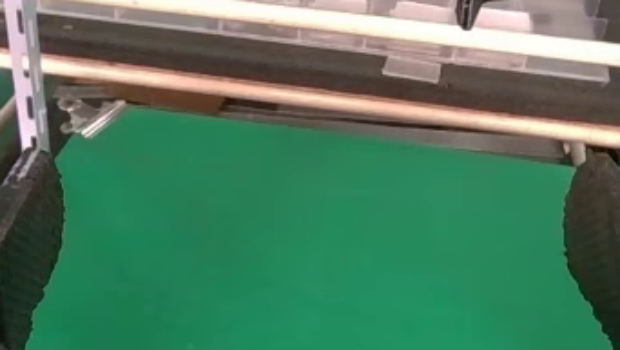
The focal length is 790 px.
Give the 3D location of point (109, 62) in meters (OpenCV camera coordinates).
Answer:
(-0.268, -0.150, 1.037)

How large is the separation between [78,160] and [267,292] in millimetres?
246

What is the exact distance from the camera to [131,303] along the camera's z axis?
2.053 ft

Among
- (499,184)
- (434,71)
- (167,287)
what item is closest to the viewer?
(167,287)

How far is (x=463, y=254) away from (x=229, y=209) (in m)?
0.215

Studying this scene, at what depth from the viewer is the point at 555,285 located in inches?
27.13

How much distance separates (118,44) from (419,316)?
0.591m

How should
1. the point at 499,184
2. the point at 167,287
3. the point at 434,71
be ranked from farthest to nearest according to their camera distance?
the point at 434,71 → the point at 499,184 → the point at 167,287

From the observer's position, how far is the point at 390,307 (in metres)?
0.653

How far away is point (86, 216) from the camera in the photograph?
0.701 metres

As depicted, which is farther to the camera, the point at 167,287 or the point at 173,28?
the point at 173,28

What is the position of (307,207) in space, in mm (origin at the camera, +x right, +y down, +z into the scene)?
(-3, 30, 743)

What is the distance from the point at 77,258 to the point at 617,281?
58.0 cm

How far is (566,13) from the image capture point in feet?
3.487

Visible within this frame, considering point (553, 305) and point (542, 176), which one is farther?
point (542, 176)

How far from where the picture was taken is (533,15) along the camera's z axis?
106.1 cm

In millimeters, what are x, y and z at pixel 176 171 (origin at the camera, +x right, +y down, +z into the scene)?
(-130, -4, 764)

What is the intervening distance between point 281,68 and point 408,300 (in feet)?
1.448

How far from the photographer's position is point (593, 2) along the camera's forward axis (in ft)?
3.611

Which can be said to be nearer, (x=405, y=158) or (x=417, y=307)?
(x=417, y=307)

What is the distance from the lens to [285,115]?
1.051 metres

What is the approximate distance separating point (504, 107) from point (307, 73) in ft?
0.824

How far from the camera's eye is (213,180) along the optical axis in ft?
2.495
